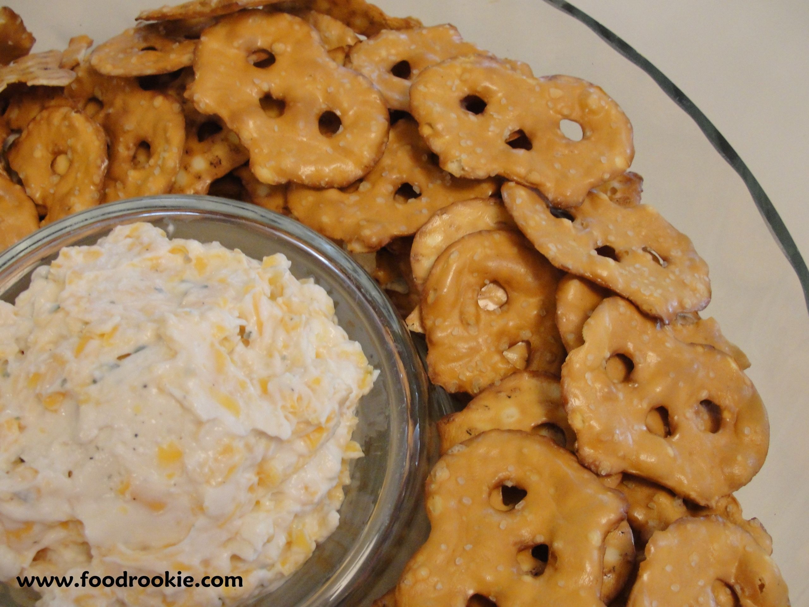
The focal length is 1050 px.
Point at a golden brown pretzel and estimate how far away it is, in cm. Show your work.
Pixel: (662, 407)
Edges: (576, 349), (756, 472)
Size in the image = sqrt((756 - 576)^2 + (472 - 349)^2) = 218 px
Physical size: about 4.6 cm
Distance = focal length * physical size / size in the image = 1050 * 4.6 / 218 = 22.2 cm
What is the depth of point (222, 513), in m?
0.20
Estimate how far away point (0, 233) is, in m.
0.24
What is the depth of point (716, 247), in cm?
27.4
